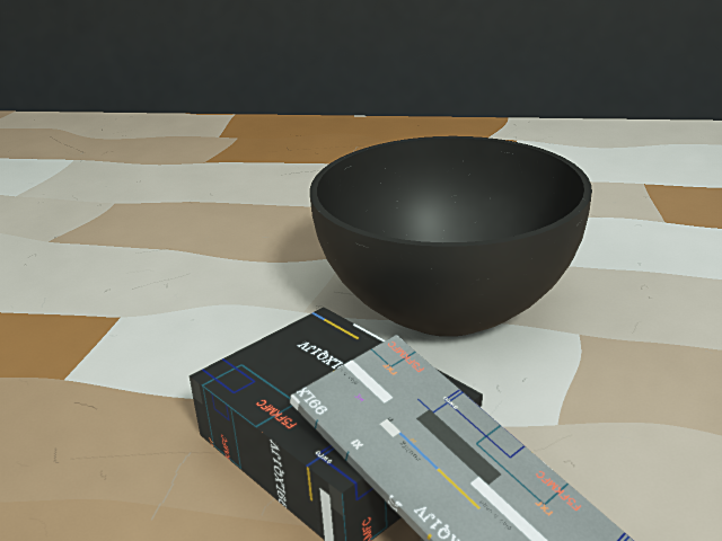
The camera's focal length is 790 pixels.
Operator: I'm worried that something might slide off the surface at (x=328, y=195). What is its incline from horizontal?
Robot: 84°.
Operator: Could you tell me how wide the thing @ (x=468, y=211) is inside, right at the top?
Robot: 11 centimeters.
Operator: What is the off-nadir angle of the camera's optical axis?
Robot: 61°.
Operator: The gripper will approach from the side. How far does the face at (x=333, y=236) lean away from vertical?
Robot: 3°.
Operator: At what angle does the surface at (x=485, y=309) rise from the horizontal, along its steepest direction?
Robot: 63°.
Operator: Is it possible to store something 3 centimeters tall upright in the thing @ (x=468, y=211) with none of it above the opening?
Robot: Yes.
